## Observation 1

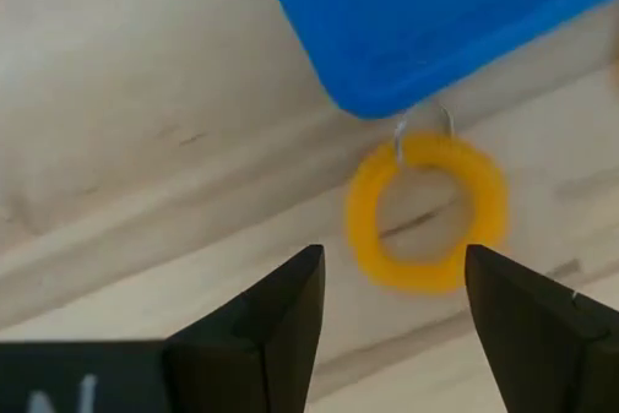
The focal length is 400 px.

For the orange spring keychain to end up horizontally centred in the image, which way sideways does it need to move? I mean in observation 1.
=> Left
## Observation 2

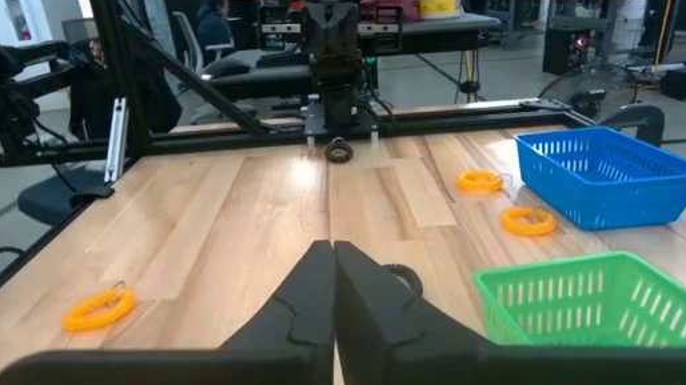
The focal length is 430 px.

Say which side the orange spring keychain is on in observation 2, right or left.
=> Left
